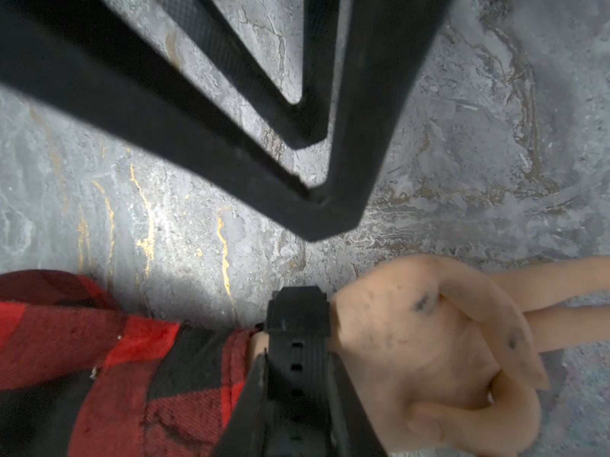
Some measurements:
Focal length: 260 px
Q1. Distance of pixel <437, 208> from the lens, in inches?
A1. Depth: 6.6in.

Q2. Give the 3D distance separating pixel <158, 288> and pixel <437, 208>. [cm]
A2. approx 18.1cm

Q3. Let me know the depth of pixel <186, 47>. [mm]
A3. Looks like 157mm.

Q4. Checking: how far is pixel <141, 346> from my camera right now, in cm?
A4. Estimated at 13.1cm.

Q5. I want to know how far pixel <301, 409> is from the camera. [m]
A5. Roughly 0.082m.

